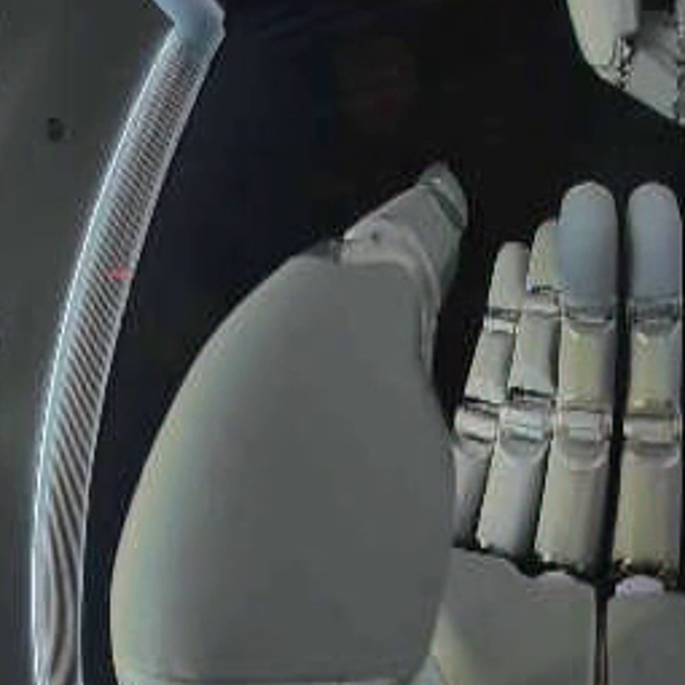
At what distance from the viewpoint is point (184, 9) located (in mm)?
1343

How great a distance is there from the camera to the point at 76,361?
1.296 metres

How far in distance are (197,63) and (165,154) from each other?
0.404 m

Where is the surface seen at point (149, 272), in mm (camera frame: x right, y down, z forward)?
(-765, -212, 1320)

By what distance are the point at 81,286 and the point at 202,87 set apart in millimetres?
881

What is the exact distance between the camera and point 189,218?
48.46 inches

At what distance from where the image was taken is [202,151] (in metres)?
1.302

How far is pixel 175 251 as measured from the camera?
4.038 feet

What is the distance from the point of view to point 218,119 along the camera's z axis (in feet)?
4.249

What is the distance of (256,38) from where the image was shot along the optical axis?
1.317 meters

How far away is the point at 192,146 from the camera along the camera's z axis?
136.8cm

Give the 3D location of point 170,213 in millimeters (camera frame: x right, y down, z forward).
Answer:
(-690, -398, 1328)

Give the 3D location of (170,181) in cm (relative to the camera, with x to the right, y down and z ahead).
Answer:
(-74.1, -53.3, 139.9)

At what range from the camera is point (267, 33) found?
4.195 ft
